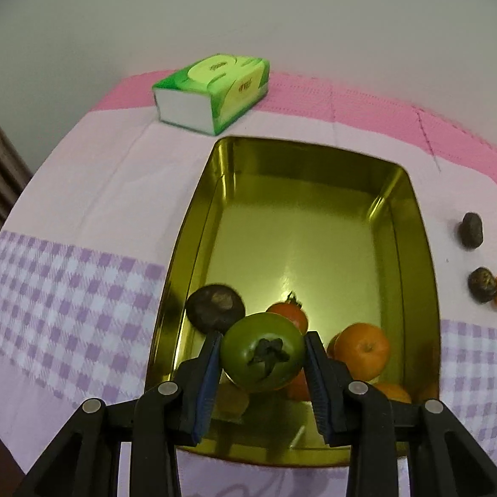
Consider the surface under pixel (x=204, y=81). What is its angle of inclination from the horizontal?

5°

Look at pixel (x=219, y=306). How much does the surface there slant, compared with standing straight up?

72°

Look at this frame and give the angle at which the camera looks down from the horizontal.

61°

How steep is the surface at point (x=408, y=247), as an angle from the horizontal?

89°

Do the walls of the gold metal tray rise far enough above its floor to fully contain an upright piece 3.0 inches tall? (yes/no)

no

